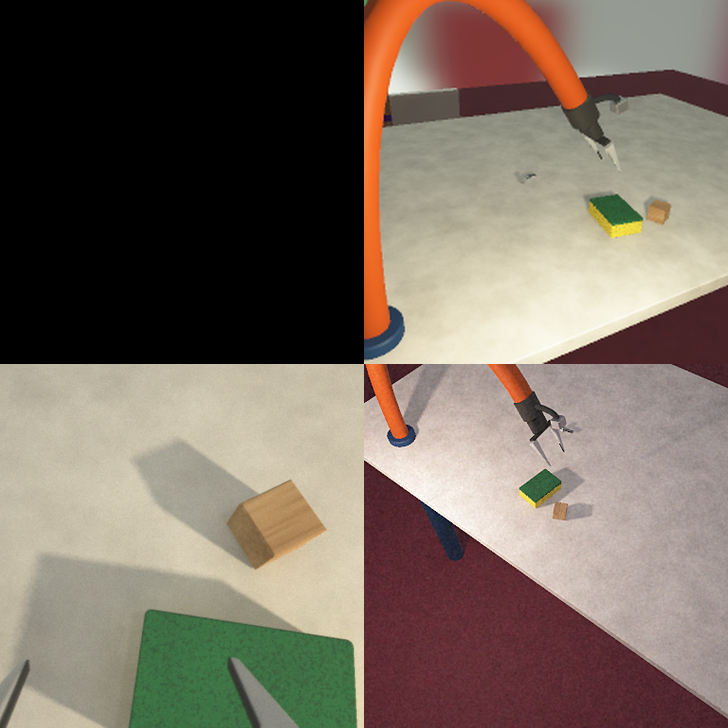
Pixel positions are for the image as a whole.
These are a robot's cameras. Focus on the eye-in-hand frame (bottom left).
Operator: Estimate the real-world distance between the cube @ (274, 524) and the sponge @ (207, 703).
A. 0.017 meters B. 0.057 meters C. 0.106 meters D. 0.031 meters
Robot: C
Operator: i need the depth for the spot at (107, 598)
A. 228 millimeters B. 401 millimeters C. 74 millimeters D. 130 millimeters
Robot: A
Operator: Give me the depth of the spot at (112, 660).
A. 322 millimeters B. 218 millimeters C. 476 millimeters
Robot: B
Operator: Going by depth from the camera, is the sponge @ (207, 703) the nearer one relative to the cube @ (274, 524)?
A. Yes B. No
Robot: A
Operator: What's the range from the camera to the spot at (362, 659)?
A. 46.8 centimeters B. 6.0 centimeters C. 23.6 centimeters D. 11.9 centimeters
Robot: C
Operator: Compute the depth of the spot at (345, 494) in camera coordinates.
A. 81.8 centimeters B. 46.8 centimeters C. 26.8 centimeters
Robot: C
